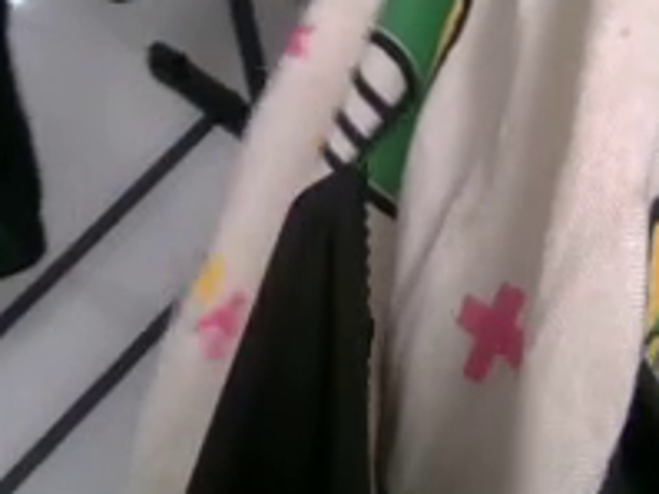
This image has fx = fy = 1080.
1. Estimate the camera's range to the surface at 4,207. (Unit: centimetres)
Roughly 85.9 centimetres.
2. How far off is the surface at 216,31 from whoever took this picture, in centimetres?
Depth: 138.6 centimetres.
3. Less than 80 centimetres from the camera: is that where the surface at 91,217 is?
No.
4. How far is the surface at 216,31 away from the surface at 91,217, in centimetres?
Close to 29.8 centimetres.
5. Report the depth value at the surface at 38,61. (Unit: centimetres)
About 137.9 centimetres.
